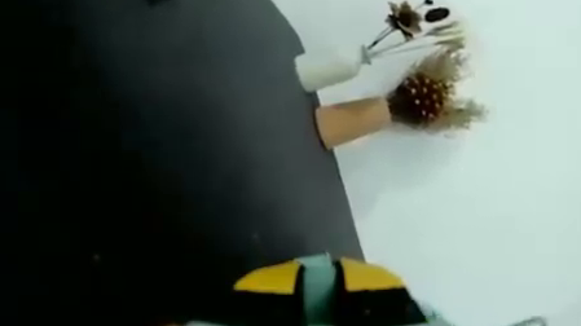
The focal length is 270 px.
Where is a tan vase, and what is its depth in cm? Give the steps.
Location: (347, 122)
Edges: (349, 103), (357, 137)
Span in pixels = sqrt((357 - 349)^2 + (137 - 103)^2) = 35 px
Physical span: about 6.7 cm
Distance = focal length * physical span / span in pixels = 270 * 6.7 / 35 = 51.7 cm
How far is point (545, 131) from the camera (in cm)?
57.5
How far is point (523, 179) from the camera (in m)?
0.591
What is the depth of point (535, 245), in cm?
58.4
